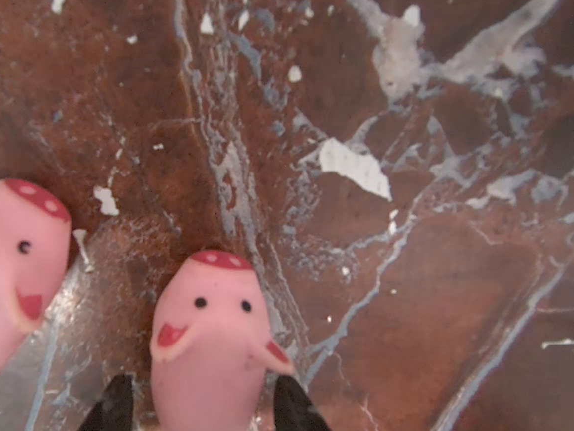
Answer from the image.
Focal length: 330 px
Input: I need to know which is nearer the camera, pixel (483,120) or the pig at (207,338).
Options: the pig at (207,338) | pixel (483,120)
Output: the pig at (207,338)
Input: How far is the worktop at (405,261) from pixel (48,330)?
Options: 5.5 centimeters | 2.7 centimeters | 11.3 centimeters | 1.3 centimeters
Output: 11.3 centimeters
Input: Which is further into the scene, the worktop at (405,261) or pixel (97,52)?
Options: the worktop at (405,261) | pixel (97,52)
Output: the worktop at (405,261)
Input: Looking at this photo, what's the depth of pixel (144,121)?
Options: 2.1 centimeters | 8.4 centimeters | 4.2 centimeters | 16.7 centimeters
Output: 8.4 centimeters
Input: Is it pixel (443,112) or pixel (48,330) that's farther from the camera?
Options: pixel (443,112) | pixel (48,330)
Output: pixel (443,112)
Input: How much farther into the scene does pixel (381,104) lie than pixel (175,65)?
Output: 2.4 centimeters.
Input: What distance is there between the pig at (207,338) and pixel (381,104)?
Options: 13.5 centimeters | 39.1 centimeters | 7.9 centimeters | 23.0 centimeters
Output: 7.9 centimeters
Input: how far away is pixel (144,121) from pixel (483,120)
Options: 3.2 centimeters | 10.3 centimeters | 5.7 centimeters | 1.7 centimeters
Output: 10.3 centimeters
